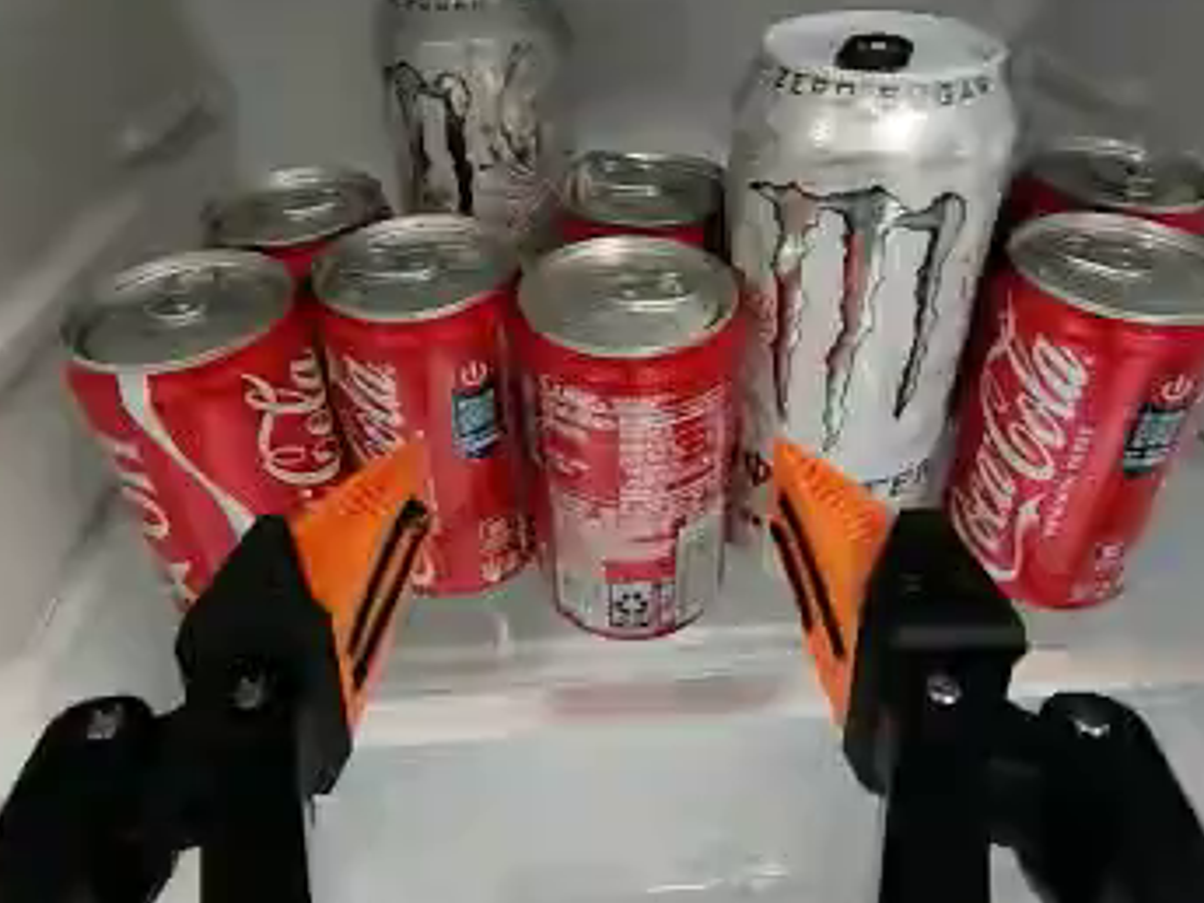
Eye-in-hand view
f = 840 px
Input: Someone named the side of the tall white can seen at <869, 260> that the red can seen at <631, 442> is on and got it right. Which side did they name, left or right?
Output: left
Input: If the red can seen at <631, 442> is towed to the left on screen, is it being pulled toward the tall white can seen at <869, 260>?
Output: no
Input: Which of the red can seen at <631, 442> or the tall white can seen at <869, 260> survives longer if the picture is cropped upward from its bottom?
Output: the tall white can
